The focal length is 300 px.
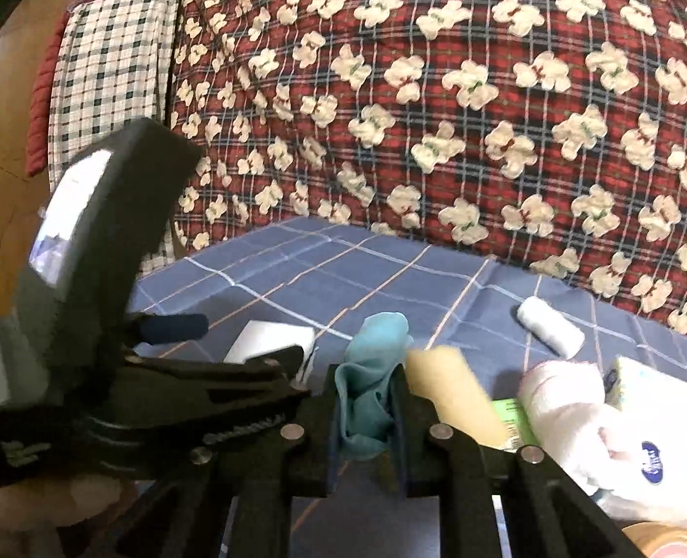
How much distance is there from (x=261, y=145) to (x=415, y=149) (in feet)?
1.205

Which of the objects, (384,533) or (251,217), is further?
(251,217)

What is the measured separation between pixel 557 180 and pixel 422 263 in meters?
0.225

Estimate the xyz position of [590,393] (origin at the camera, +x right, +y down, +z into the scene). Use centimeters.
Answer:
(13.9, 6.4, 11.9)

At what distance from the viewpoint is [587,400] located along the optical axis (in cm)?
11.3

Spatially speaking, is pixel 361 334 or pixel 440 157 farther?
pixel 440 157

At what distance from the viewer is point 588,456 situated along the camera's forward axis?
8.1cm

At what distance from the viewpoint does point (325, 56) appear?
1.326 ft

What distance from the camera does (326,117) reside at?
45.3cm

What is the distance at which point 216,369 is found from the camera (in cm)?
10.6

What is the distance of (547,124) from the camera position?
0.280 m

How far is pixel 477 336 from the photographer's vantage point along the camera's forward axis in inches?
10.32

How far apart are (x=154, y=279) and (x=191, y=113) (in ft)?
1.868

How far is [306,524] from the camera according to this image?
4.61 inches

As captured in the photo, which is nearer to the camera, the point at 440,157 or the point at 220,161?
the point at 440,157

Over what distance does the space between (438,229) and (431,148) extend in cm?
12.8

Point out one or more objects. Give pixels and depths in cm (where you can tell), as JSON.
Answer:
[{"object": "yellow sponge", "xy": [451, 394]}, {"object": "white plush toy", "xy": [569, 414], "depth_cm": 10.4}, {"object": "tissue pack", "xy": [652, 439]}, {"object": "teal cloth", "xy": [370, 380], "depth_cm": 10.5}]

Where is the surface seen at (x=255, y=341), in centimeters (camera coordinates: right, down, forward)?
(-6.6, 4.6, 21.4)
